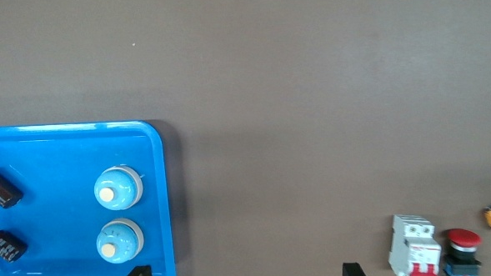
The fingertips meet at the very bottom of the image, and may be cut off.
Still short of the small circuit breaker at <415, 253> after the jaws advance 29 cm straight ahead? Reply YES or NO.

NO

sideways move needed to align with the small circuit breaker at <415, 253>? Reply in plain English.

19.1 cm to the right to line up with the small circuit breaker at <415, 253>.

